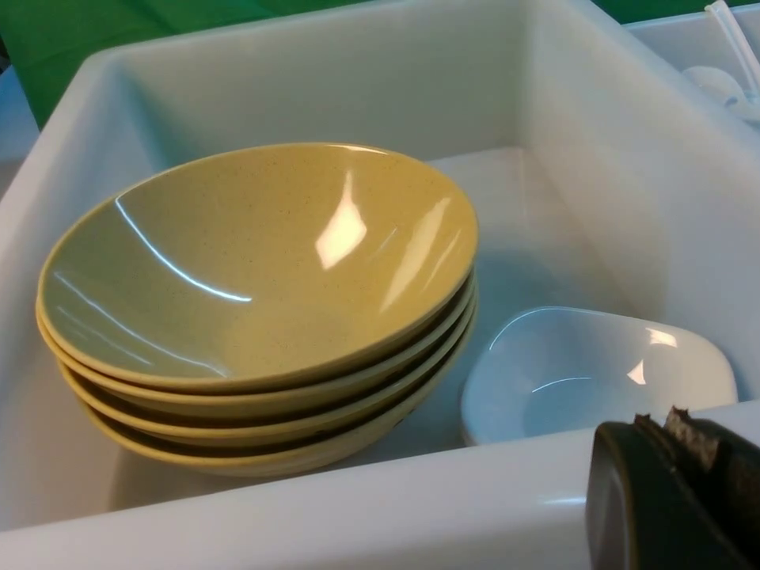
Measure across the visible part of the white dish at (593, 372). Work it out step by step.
Physical span ≈ 12.8 cm
Edges: (467, 381), (718, 349)
Span in the image = √((718 − 467)² + (381 − 349)²) = 253 px
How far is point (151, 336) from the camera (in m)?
0.405
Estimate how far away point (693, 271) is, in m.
0.396
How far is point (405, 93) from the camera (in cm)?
64.0
